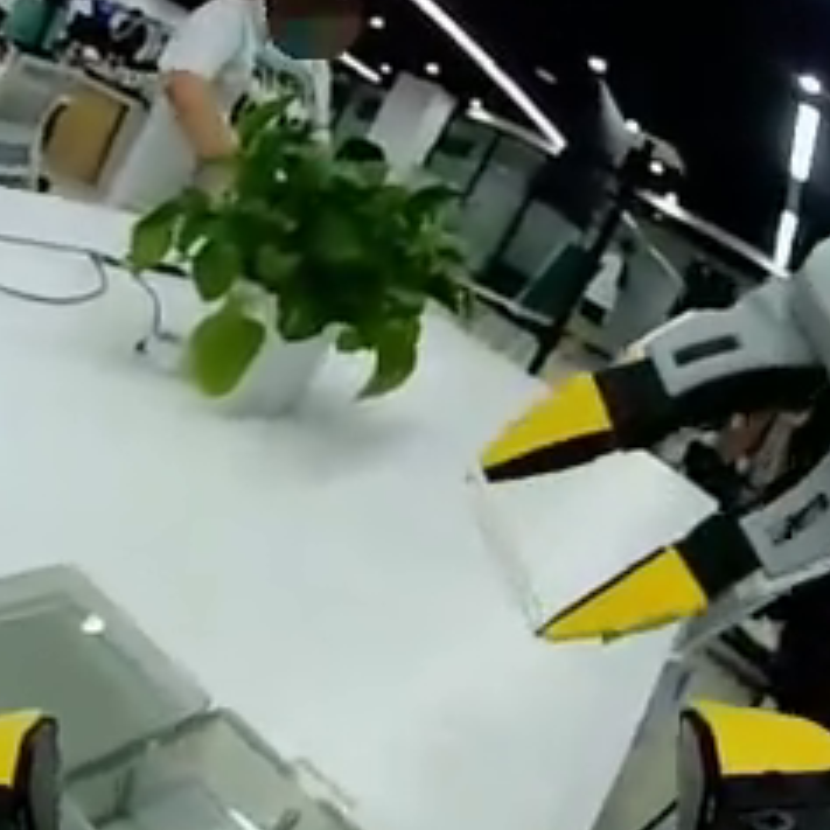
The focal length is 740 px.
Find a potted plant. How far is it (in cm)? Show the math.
Pixel: (316, 257)
Edge pixels: (183, 192), (418, 352)
Span in pixels = sqrt((418 - 183)^2 + (352 - 192)^2) = 284 px
True span: about 28.8 cm
Depth = focal length * true span / span in pixels = 740 * 28.8 / 284 = 75.0 cm
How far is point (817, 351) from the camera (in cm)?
21.5
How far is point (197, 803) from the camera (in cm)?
30.2
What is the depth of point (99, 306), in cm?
82.4
